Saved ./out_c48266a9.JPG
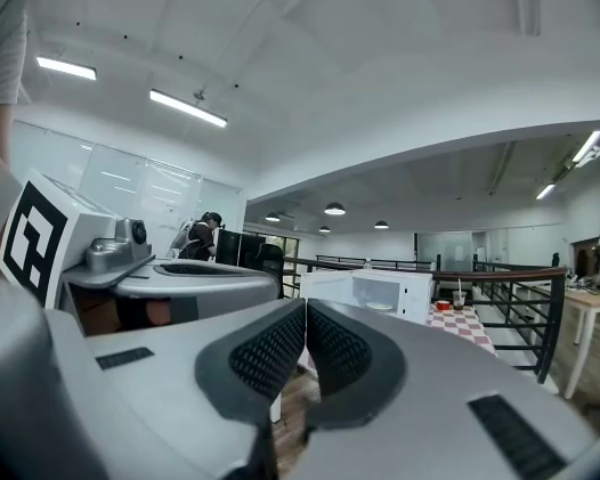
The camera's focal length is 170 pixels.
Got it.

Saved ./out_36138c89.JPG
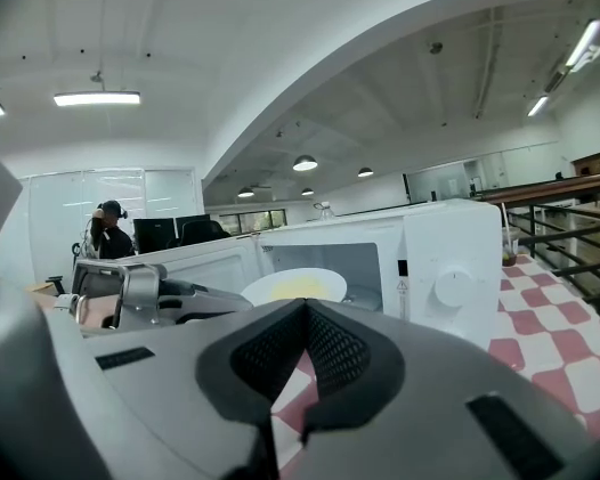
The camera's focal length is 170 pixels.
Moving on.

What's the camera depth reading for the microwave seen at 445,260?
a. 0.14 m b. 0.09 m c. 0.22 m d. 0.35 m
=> a.
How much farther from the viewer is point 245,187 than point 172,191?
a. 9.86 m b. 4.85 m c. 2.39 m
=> c.
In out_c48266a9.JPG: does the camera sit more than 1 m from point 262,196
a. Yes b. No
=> a.
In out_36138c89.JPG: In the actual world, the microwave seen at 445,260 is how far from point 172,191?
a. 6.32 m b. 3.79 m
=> b.
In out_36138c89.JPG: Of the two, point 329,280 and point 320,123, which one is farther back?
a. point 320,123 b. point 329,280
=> a.
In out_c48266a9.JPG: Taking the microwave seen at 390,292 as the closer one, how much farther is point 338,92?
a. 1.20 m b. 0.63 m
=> a.
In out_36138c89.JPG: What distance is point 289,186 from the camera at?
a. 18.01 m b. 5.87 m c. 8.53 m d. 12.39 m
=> b.
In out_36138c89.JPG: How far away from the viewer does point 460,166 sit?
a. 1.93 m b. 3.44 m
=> b.
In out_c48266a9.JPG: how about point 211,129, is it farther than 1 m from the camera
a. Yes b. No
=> a.
